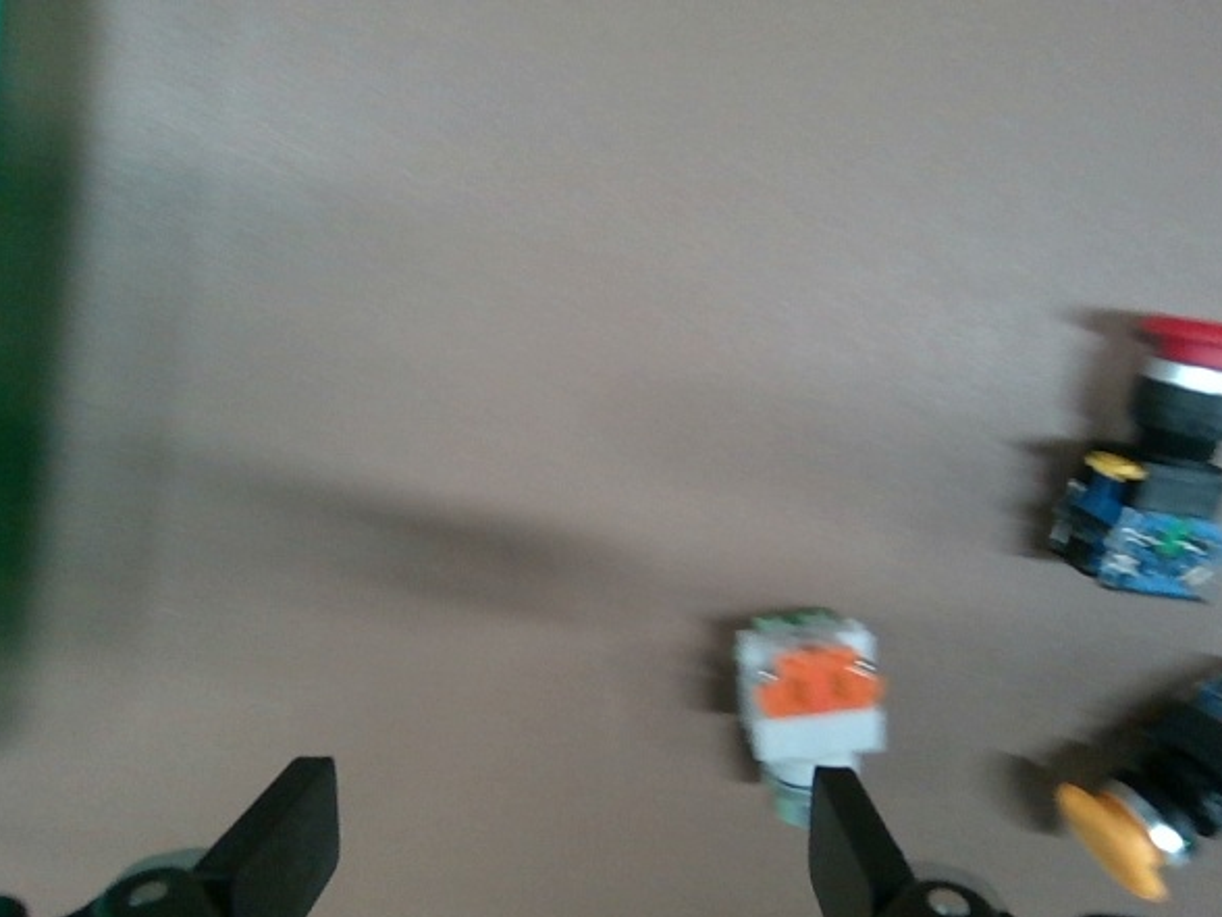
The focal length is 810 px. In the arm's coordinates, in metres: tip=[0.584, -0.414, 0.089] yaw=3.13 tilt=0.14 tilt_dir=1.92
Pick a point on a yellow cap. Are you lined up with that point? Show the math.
Yellow cap: pixel (1106, 826)
Where the gripper would land: (578, 639)
Gap right in the image ≈ 0.164 m
Gap up in the image ≈ -0.058 m
Image right, in the arm's axes = (cos(yaw), sin(yaw)) = (cos(3.13), sin(3.13)) = (-1.000, 0.012)
Image up, in the arm's axes = (-sin(yaw), cos(yaw)) = (-0.012, -1.000)
Move = gap right × image right + gap up × image up = 0.164 × (-1.000, 0.012) + (-0.058) × (-0.012, -1.000) = (-0.163, 0.060) m
Goal = tip + move = (0.584, -0.414) + (-0.163, 0.060) = (0.421, -0.354) m
Length of the move = √((-0.163)² + 0.060²) = 0.174 m
Lined up (within 0.02 m)? 0.174 ≥ 0.02, so no
